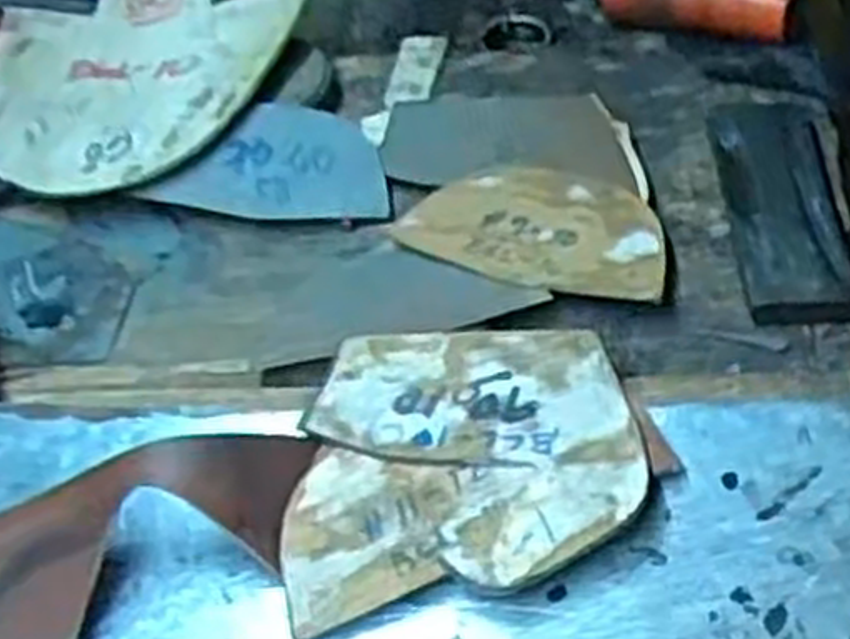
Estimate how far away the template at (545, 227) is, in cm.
62.1
